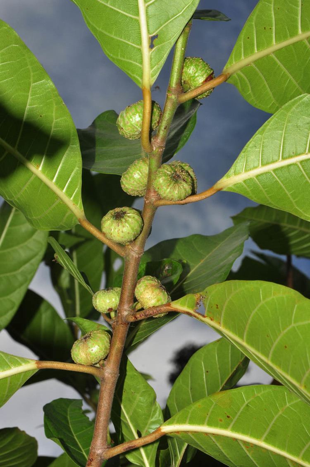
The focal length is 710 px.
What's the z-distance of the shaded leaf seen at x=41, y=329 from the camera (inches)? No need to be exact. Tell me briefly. 16 in or so.
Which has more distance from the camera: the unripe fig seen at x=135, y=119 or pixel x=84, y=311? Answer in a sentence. Pixel x=84, y=311, it's more distant.
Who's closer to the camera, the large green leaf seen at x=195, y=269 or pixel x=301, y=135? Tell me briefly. pixel x=301, y=135
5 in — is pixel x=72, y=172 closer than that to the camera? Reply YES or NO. NO.
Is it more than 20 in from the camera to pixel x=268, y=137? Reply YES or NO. NO.
